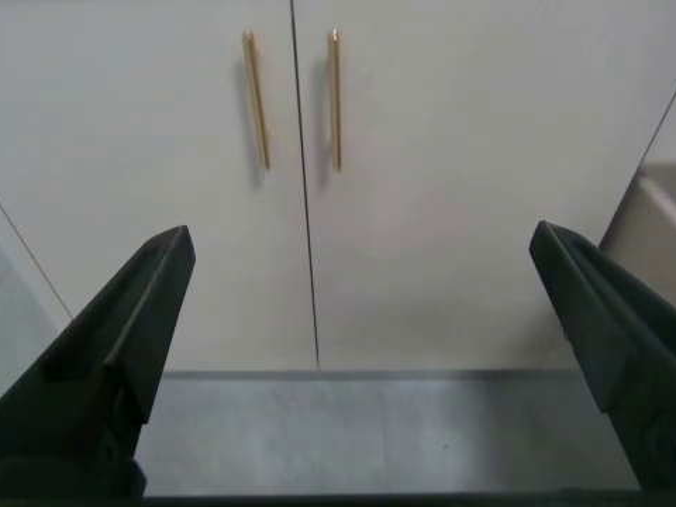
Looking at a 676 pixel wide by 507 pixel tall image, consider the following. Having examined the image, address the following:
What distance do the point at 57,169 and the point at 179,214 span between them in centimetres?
15.1

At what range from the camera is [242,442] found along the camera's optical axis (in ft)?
2.874

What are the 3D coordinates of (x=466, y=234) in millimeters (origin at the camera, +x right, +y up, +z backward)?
(179, 26, -638)

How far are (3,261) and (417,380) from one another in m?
0.776

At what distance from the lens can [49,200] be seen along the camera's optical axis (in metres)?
0.577

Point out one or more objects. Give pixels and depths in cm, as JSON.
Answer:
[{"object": "double cabinet doors", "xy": [447, 254], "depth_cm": 66.2}]

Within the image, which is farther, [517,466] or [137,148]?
[517,466]

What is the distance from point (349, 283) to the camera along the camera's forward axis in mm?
701

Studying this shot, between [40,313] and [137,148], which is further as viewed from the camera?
[40,313]

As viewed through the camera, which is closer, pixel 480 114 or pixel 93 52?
pixel 93 52

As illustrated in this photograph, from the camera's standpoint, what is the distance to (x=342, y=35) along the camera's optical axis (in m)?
0.453

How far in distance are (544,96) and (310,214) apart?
12.05 inches

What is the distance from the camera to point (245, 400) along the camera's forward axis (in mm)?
948

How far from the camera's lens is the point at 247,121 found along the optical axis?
513 millimetres

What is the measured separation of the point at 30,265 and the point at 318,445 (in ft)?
1.923

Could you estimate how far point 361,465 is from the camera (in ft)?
2.770

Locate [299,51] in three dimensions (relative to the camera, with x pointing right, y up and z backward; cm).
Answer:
(-3.9, 20.4, -46.2)

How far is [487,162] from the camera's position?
0.558m
